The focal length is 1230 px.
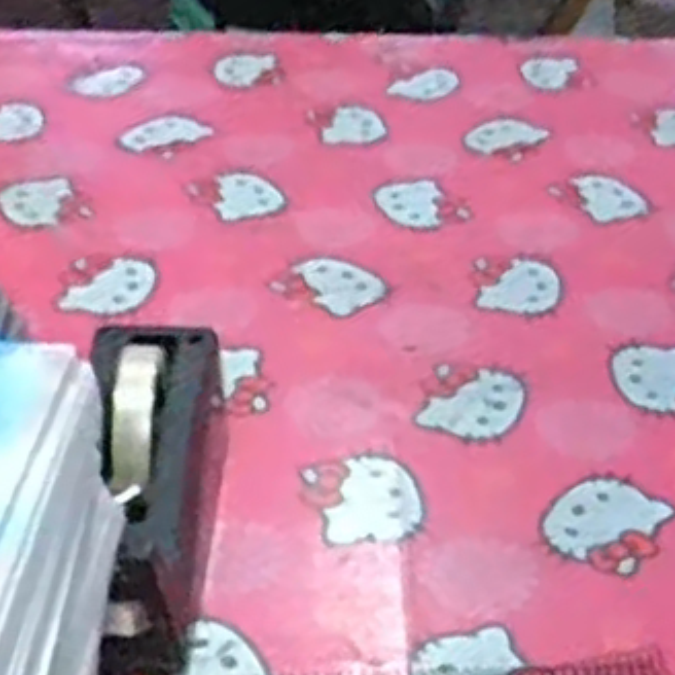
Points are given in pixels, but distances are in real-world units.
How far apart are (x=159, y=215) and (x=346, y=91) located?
11.25 inches

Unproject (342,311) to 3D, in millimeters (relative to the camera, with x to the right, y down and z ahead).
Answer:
(4, -20, 946)

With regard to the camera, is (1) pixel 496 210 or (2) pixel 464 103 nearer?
(1) pixel 496 210

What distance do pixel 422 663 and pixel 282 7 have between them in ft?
5.066

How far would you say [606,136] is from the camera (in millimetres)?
1169

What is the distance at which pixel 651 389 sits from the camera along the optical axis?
86.8 centimetres

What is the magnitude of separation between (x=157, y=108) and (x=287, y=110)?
12.5cm

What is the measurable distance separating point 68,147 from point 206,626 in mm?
585

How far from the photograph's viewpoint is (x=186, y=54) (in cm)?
130.2

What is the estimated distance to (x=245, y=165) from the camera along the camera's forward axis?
1121mm

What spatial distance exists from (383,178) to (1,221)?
330 millimetres

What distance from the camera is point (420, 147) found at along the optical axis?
1.144m

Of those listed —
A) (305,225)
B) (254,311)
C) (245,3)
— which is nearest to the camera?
(254,311)

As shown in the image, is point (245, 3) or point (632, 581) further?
point (245, 3)

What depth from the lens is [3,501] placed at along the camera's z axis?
17.44 inches

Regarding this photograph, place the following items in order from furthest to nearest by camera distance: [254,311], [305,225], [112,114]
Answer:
[112,114] → [305,225] → [254,311]

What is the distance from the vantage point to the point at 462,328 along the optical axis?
3.047 feet

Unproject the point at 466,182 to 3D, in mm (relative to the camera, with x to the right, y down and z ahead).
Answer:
(114, -137, 1092)

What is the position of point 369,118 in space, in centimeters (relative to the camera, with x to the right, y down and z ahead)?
(3.1, -20.8, 118.0)

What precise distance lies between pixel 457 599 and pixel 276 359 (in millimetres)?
256

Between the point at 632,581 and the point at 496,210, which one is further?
the point at 496,210

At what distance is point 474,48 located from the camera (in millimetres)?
1313

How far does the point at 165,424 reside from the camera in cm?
69.5
